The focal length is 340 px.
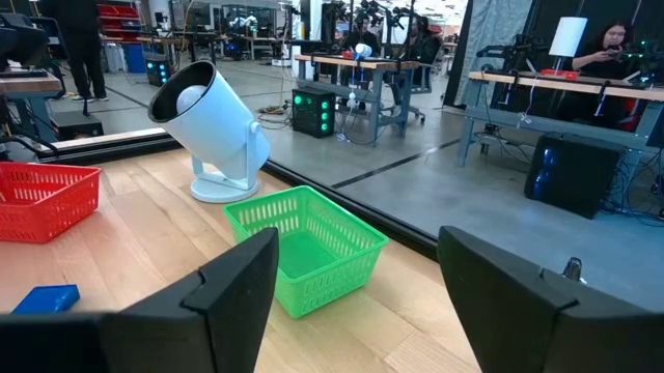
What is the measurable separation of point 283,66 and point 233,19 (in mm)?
1032

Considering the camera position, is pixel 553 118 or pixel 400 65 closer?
pixel 553 118

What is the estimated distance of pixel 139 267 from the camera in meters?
0.356

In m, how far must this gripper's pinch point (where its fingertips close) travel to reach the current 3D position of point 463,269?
0.032

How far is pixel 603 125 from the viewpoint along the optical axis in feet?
8.400

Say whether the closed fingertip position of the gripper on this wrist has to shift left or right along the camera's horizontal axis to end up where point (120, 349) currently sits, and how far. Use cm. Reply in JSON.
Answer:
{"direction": "left", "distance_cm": 3.5}

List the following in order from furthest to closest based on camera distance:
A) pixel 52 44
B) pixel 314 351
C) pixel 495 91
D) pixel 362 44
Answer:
pixel 362 44 > pixel 495 91 > pixel 52 44 > pixel 314 351

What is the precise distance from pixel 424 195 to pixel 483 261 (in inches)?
101.15

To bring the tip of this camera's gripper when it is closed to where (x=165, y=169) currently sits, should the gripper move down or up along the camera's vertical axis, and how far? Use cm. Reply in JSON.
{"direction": "up", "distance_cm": 4.5}

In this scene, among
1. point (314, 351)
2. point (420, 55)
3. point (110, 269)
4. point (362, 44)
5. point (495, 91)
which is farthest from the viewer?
point (420, 55)

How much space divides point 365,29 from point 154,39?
3.274m

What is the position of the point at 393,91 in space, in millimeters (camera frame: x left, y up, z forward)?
(-690, 1014, 3674)

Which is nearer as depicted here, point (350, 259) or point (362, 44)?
point (350, 259)

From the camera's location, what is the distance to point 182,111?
17.77 inches

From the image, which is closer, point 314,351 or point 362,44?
point 314,351

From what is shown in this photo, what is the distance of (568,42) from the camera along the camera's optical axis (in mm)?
2504

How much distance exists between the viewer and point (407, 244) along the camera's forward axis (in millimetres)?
413

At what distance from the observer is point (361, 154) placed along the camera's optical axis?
3.340 metres

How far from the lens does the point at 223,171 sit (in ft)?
1.679

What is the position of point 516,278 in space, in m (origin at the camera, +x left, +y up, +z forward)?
(-0.038, -0.019, 0.069)

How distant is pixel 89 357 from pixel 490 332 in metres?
0.077

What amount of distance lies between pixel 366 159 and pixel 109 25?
430.5cm

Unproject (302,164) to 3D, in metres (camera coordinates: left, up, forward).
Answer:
(0.254, 0.181, 3.035)

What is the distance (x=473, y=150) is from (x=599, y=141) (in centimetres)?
129.2

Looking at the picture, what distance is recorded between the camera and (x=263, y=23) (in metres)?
5.239

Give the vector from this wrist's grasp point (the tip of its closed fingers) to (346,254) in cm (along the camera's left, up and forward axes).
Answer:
(-0.6, -5.9, 26.1)

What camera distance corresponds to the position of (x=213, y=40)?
16.442ft
